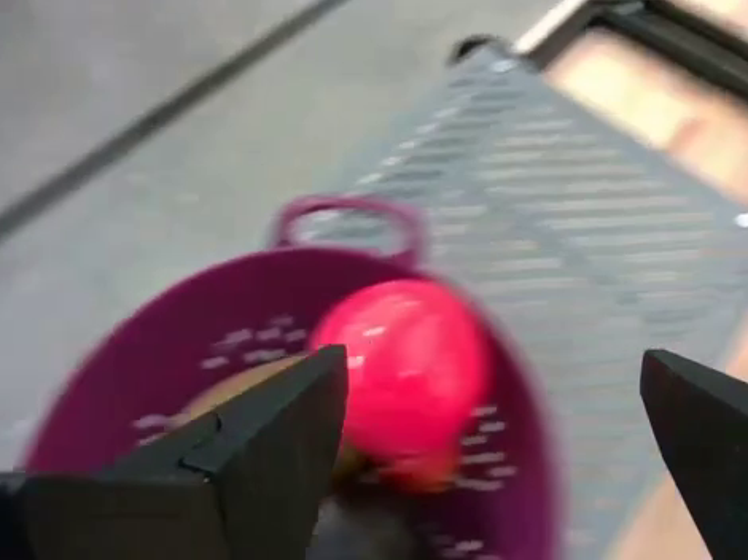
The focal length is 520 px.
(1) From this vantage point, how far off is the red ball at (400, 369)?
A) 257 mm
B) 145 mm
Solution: B
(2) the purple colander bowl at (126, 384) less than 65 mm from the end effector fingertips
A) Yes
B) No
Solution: B
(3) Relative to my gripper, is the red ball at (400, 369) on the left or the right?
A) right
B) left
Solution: B
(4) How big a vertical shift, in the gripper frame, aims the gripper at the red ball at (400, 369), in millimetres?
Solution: down 18 mm
